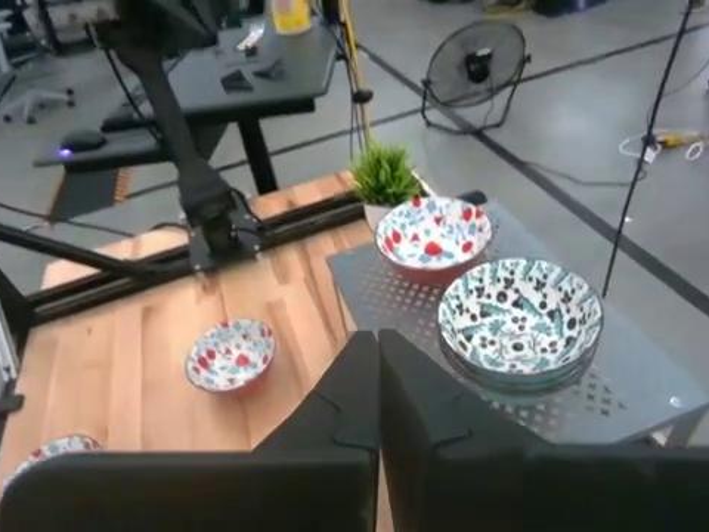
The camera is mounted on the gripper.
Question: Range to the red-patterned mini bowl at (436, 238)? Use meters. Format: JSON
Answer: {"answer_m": 0.552}

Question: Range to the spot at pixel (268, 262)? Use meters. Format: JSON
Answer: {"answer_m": 0.835}

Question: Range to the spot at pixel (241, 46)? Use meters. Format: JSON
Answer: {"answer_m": 1.304}

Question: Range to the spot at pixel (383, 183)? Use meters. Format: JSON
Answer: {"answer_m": 0.755}

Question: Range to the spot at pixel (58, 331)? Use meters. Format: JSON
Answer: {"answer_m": 0.774}

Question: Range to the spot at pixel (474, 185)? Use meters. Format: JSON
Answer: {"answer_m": 2.429}

